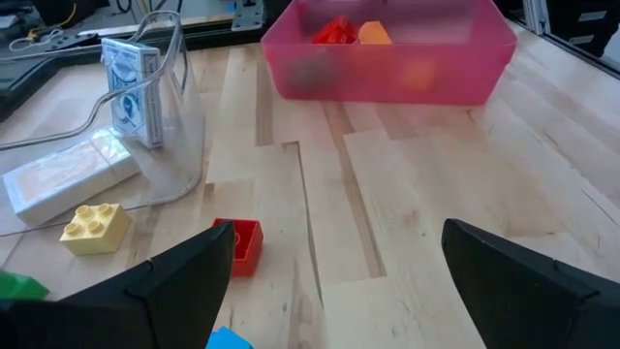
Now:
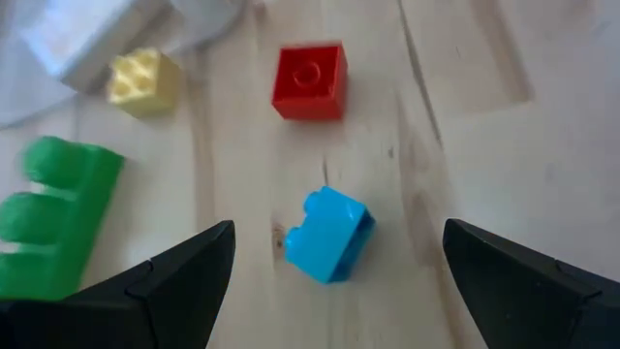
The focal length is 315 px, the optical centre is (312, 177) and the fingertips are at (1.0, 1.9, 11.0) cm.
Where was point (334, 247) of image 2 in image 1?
out of view
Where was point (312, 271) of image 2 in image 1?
out of view
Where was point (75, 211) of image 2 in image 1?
out of view
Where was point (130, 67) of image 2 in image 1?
[90, 214]
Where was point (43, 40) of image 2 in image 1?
[21, 184]
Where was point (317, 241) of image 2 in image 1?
out of view
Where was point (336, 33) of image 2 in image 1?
[260, 214]
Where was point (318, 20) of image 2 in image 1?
[250, 203]
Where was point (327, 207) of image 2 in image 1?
[224, 345]
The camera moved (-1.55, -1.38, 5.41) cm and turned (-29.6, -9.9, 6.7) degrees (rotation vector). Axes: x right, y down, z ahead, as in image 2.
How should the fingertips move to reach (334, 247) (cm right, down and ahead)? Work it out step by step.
In image 1: out of view, so can't triangulate
Depth by eye ≈ 10.9 cm
Right of the camera = (x − centre x) × depth / focal length = (334 − 312) × 10.9 / 315 = 0.8 cm
Down from the camera = (y − centre y) × depth / focal length = (247 − 177) × 10.9 / 315 = 2.4 cm
Offset = (right, down, depth) − fingertips = (0.8, 2.4, 10.9) − (1.0, 1.9, 11.0) = (-0.2, 0.5, -0.1) cm
Between the fingers? yes
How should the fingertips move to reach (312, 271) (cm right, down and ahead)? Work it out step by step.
In image 1: out of view, so can't triangulate
Depth by eye ≈ 10.9 cm
Right of the camera = (x − centre x) × depth / focal length = (312 − 312) × 10.9 / 315 = 0.0 cm
Down from the camera = (y − centre y) × depth / focal length = (271 − 177) × 10.9 / 315 = 3.3 cm
Offset = (right, down, depth) − fingertips = (0.0, 3.3, 10.9) − (1.0, 1.9, 11.0) = (-1.0, 1.4, -0.1) cm
Between the fingers? maybe
